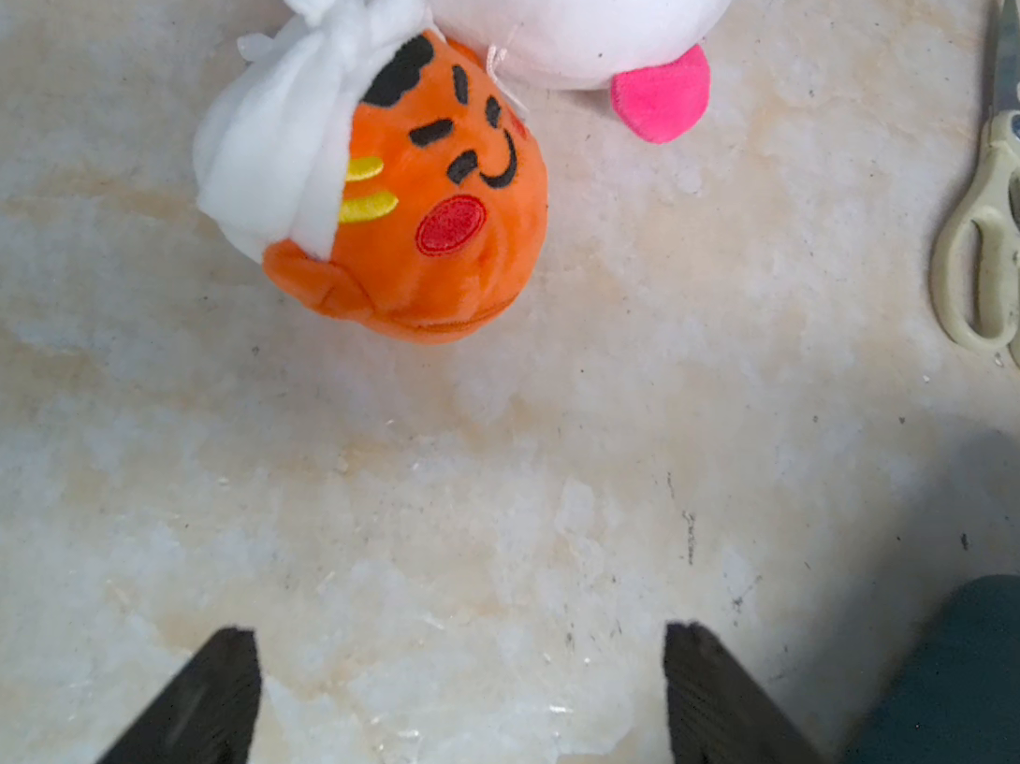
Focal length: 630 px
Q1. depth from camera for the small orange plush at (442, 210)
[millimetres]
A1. 154 mm.

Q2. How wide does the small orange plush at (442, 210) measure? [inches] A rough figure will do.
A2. 2 in.

